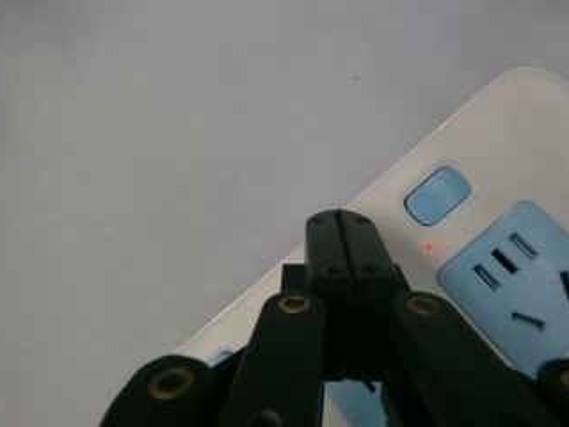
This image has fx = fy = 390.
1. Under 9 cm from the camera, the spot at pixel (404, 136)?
No.
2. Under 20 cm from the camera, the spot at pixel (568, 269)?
Yes.
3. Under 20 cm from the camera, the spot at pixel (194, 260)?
Yes.
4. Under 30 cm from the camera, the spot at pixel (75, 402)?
Yes.
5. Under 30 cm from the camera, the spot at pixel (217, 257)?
Yes.
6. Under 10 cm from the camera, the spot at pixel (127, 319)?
No.
